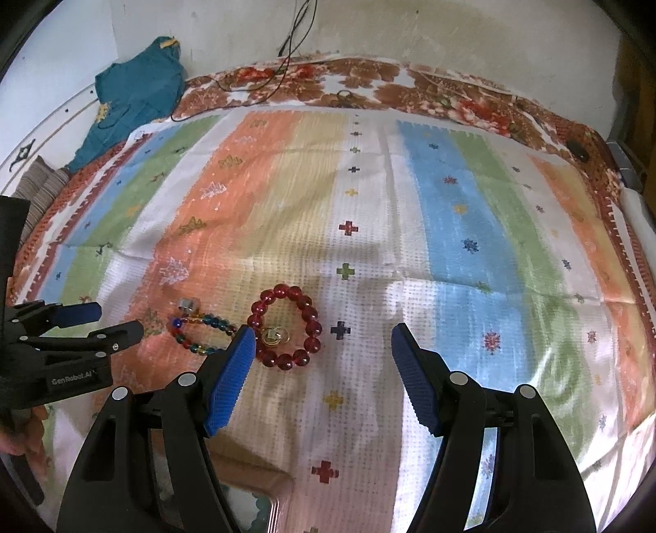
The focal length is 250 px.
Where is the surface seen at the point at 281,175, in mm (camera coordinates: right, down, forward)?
(-62, -124, 319)

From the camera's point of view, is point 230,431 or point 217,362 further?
point 230,431

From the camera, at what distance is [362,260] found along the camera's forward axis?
0.233m

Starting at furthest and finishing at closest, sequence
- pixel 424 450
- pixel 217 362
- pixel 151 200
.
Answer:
1. pixel 151 200
2. pixel 424 450
3. pixel 217 362

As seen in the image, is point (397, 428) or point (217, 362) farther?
point (397, 428)

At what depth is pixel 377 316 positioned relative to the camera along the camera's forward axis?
0.204m

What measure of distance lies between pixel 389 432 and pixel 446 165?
1.208ft

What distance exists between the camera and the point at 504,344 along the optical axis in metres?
0.182

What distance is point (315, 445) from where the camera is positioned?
14.8 centimetres

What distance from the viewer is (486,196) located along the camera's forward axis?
30.3cm

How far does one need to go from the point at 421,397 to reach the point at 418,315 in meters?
0.130

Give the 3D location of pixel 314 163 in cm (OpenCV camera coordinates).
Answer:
(-1.9, -14.6, 33.2)

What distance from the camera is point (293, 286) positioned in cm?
21.7

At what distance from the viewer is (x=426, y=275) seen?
0.735 feet

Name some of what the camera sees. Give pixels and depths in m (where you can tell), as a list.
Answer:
- silver ring (189, 304)
- floral bedspread (369, 86): 0.516 m
- striped cloth (451, 230): 0.259 m
- red bead bracelet (286, 327)
- jewelry box (271, 511)
- multicoloured bead bracelet (201, 334)

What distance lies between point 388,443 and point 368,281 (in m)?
0.136

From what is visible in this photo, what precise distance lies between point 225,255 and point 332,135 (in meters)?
0.274

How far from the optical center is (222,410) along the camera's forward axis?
0.073 metres
